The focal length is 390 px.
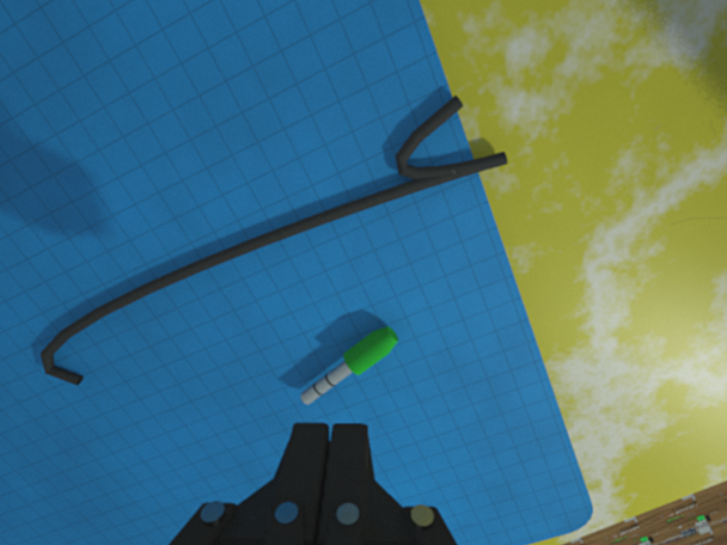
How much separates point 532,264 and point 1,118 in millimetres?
211

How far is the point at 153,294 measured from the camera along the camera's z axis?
169 mm

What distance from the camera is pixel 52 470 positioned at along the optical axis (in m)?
0.207

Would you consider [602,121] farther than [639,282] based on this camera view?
No

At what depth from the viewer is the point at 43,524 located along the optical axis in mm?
221

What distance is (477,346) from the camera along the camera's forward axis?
0.174m

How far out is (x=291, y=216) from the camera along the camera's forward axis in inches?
6.11

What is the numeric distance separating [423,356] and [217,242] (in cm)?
10.2

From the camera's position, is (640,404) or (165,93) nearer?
(165,93)

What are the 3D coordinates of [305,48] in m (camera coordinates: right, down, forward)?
(-0.020, -0.077, 0.135)

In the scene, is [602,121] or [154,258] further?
[154,258]

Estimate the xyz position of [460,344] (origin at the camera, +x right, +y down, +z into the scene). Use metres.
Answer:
(0.044, 0.033, 0.174)

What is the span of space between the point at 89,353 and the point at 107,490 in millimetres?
88

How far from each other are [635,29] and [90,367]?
259mm

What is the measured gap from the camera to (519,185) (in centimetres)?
15.1

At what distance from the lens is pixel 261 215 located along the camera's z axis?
0.510ft

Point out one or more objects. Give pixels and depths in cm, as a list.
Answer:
- plug (354,361): 16.5 cm

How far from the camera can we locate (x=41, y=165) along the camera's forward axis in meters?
0.151
